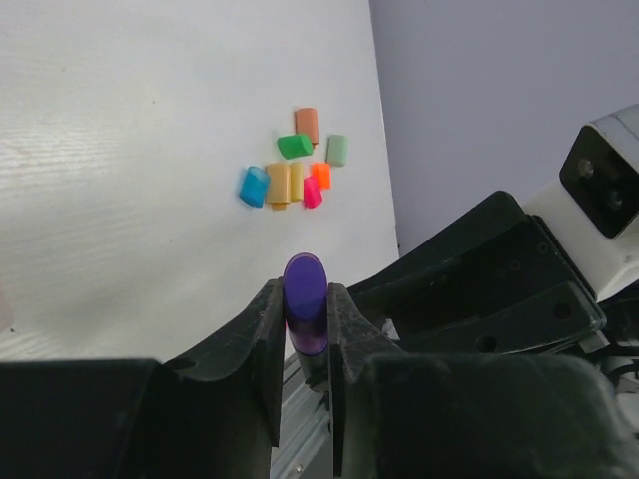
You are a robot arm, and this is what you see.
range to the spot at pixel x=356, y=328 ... 0.095 m
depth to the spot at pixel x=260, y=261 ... 0.376 m
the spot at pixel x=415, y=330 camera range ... 0.221 m
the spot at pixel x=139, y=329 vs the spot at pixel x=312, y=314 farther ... the spot at pixel x=139, y=329
